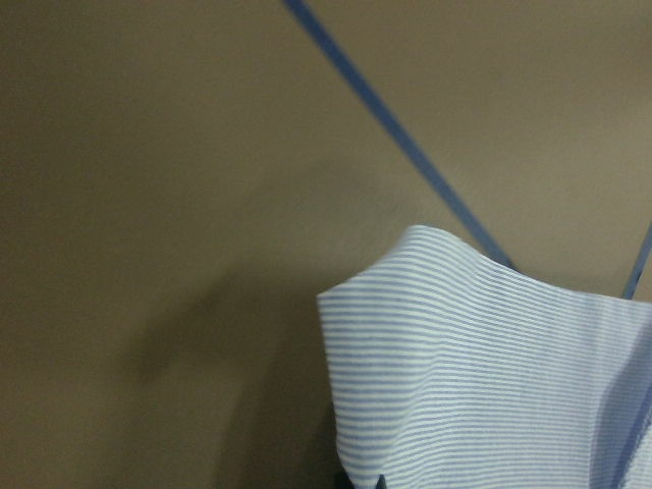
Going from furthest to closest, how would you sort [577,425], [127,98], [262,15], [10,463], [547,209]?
[547,209]
[577,425]
[262,15]
[127,98]
[10,463]

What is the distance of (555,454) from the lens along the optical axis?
0.250 metres

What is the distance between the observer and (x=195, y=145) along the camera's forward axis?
20.1 cm

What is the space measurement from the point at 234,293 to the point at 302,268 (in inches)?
1.31

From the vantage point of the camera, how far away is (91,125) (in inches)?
7.34

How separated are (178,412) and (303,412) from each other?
5.3cm

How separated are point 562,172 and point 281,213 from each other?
195mm

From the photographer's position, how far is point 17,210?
17.2cm

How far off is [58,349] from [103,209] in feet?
0.179

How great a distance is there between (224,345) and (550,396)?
0.581 feet

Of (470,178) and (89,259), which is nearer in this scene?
(89,259)

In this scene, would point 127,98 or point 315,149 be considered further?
point 315,149

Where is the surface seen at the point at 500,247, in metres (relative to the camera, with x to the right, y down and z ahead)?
(0.099, 0.000, 0.269)

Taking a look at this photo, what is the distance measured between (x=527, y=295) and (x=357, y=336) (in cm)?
12.0

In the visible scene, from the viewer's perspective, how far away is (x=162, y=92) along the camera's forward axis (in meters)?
0.199

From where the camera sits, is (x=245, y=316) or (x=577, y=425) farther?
(x=577, y=425)

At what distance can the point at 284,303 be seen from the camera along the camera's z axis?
0.210 m

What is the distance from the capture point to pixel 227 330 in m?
0.197

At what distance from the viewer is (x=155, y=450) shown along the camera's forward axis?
6.96 inches

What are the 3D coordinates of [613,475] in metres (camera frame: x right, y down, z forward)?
(0.166, 0.132, 0.273)

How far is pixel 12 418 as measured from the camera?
16.2 cm

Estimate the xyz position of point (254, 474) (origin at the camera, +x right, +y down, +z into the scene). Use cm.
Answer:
(-2.9, 9.1, 19.1)

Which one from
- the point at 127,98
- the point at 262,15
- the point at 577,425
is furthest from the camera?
the point at 577,425
